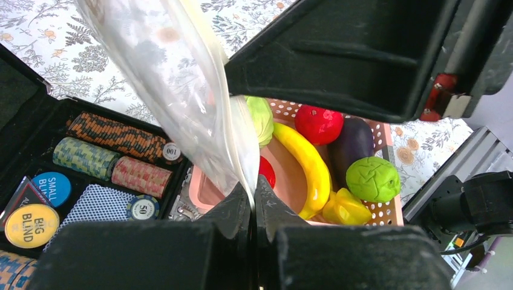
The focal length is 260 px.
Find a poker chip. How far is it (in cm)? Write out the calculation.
Location: (143, 208)
Endpoints: (127, 207), (159, 207)
Size in pixels = 159 - 127 = 32 px
Actual size ≈ 3.9 cm
Depth = focal length × actual size / size in pixels = 260 × 3.9 / 32 = 31.7 cm
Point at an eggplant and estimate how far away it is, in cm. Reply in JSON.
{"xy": [351, 147], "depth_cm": 41.4}
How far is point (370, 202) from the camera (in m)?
0.40
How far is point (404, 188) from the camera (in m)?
0.49
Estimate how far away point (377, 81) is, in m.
0.10
